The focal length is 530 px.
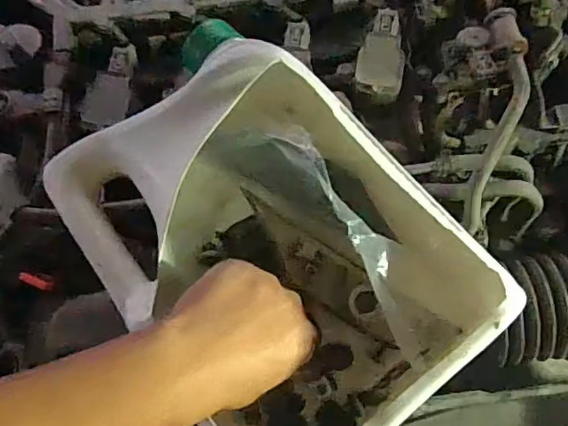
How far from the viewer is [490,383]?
491 mm

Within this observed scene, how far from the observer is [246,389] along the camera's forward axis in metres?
0.282

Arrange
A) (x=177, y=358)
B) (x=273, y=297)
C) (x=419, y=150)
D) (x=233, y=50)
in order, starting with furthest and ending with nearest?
(x=419, y=150), (x=233, y=50), (x=273, y=297), (x=177, y=358)

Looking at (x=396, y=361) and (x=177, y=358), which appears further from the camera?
(x=396, y=361)

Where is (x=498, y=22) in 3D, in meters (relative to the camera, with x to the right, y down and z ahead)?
(0.186, -0.165, 0.449)

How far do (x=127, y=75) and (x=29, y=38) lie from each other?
0.104m

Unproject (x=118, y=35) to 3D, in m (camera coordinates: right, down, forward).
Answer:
(-0.149, -0.160, 0.497)

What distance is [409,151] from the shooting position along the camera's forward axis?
47.4cm

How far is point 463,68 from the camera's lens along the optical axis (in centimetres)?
46.1

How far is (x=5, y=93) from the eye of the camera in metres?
0.486

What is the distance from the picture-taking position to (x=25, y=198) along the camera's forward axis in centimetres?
46.4

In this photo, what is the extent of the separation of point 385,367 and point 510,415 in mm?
108

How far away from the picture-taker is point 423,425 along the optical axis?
0.400 meters

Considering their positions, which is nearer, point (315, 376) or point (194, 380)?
point (194, 380)

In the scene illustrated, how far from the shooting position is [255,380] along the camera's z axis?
11.27 inches

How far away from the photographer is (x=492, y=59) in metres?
0.439

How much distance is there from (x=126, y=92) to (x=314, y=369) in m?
0.286

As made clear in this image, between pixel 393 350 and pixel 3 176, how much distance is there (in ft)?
1.154

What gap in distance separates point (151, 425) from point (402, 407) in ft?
0.452

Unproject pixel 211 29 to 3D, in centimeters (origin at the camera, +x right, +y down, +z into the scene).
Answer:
(-5.3, -13.6, 40.4)

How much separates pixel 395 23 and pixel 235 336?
321mm

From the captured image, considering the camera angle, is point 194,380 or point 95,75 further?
point 95,75

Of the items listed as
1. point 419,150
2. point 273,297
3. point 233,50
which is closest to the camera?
point 273,297
